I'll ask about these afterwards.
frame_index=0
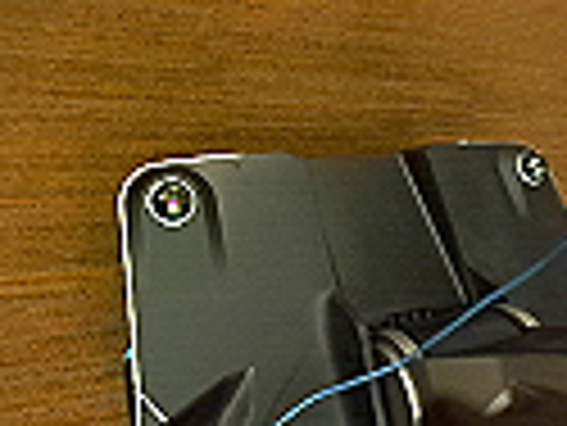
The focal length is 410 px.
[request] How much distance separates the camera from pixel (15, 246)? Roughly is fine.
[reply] 634 millimetres
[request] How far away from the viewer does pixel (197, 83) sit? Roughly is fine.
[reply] 835 millimetres
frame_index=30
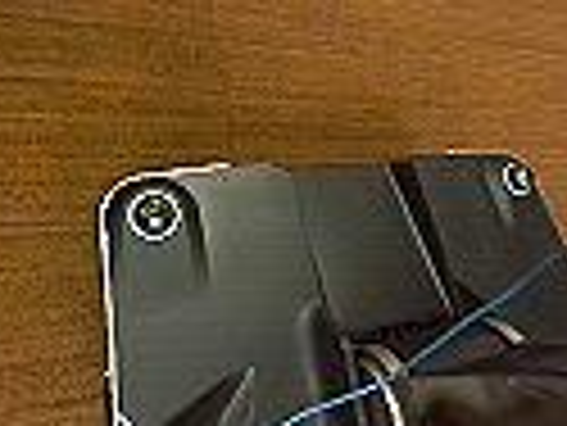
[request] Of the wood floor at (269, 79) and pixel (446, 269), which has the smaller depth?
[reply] pixel (446, 269)
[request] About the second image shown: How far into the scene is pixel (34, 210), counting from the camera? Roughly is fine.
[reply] 701 millimetres
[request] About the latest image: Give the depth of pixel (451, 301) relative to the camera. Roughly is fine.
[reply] 537 millimetres
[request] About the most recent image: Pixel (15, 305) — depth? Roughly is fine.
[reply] 649 millimetres
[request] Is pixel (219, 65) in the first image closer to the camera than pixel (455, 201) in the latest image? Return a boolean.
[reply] false
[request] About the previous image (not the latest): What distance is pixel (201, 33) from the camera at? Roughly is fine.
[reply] 862 millimetres
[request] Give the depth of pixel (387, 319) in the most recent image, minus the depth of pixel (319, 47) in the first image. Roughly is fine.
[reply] -374 millimetres
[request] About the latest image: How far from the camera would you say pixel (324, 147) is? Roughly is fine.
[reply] 681 millimetres
